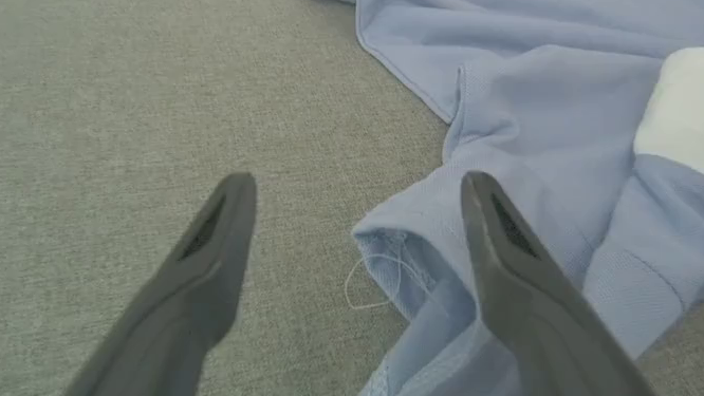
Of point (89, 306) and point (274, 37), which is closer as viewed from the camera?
point (89, 306)

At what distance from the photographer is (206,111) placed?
239 mm

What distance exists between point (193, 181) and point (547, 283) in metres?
0.165

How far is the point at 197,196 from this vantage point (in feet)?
0.685

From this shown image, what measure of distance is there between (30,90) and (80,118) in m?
0.035

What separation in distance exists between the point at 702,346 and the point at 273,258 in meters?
0.166

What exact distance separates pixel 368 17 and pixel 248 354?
186 millimetres

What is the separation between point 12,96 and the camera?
0.236 m

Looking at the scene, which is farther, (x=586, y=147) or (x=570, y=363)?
(x=586, y=147)

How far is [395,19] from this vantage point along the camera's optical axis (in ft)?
0.918

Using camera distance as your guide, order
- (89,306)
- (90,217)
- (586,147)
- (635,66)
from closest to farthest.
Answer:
(89,306) < (90,217) < (586,147) < (635,66)

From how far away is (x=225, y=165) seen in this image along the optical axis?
0.220 m

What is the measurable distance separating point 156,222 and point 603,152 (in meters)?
0.187

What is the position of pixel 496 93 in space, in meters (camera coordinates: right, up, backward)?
(0.064, 0.046, -0.228)

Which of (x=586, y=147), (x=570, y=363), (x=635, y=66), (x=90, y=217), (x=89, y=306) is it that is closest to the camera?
(x=570, y=363)

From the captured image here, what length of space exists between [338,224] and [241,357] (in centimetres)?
5.9

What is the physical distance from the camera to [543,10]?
319mm

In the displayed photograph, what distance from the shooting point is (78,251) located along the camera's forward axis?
0.191 m

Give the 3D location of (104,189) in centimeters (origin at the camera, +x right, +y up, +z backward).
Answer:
(-9.6, 0.3, -20.7)

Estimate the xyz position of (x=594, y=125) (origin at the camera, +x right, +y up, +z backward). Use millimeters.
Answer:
(114, 34, -239)

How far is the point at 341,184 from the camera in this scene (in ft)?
0.724

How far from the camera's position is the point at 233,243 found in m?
0.088

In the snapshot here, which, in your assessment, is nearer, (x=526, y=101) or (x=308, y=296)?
(x=308, y=296)
